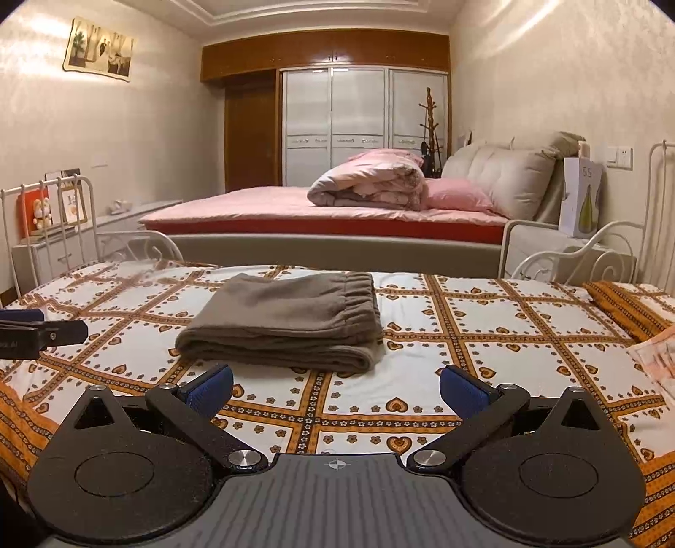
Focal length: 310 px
Could you estimate how much farther the spot at <273, 168> is from the camera than the spot at <358, 367>? A rough figure will do. Answer: 373 centimetres
does the spot at <288, 323> sit closer to the lens than the spot at <481, 273> does Answer: yes
What's the depth of the spot at <208, 121> in this frame? A rough figure will do. Answer: 381 centimetres
